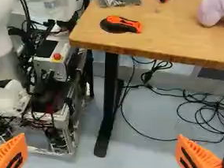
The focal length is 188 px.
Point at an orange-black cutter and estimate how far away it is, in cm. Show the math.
Pixel: (121, 24)
Edge pixels: (100, 23), (140, 23)
Size in pixels = 140 - 100 = 40 px
Physical size ~ 11.3 cm
Depth = focal length * physical size / size in pixels = 188 * 11.3 / 40 = 53.1 cm
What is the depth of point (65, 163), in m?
1.00
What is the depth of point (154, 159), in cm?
101.2
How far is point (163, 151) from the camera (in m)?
1.04
